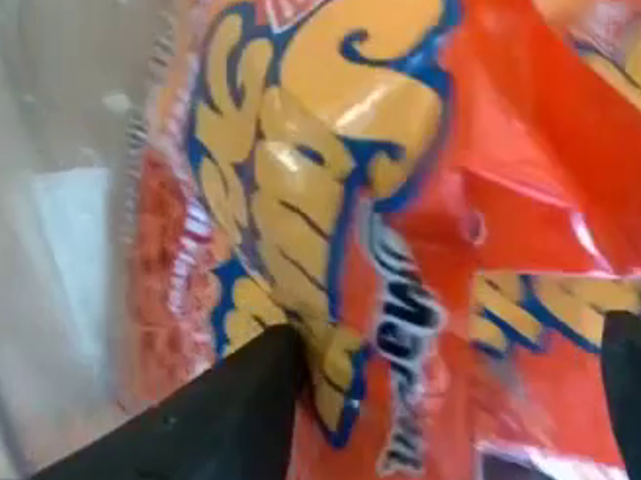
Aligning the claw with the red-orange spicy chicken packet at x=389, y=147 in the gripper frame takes 8 millimeters left and 39 millimeters up.
